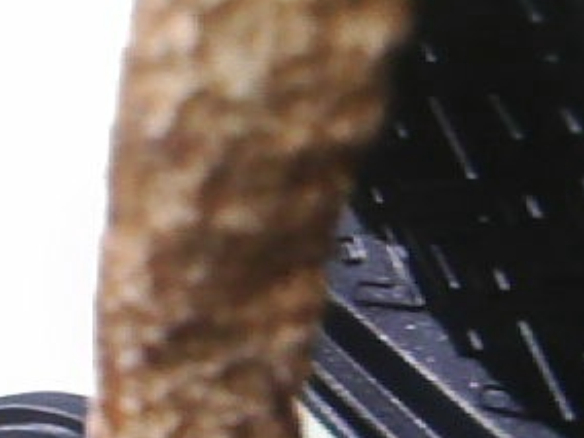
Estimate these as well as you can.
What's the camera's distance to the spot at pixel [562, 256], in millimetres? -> 156 millimetres
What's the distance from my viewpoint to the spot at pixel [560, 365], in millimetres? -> 156 millimetres
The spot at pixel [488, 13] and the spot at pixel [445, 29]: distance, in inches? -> 0.4 inches
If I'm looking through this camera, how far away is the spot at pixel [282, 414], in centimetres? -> 7.4 centimetres
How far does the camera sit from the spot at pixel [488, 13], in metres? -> 0.169 metres
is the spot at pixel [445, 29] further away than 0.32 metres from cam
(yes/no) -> no
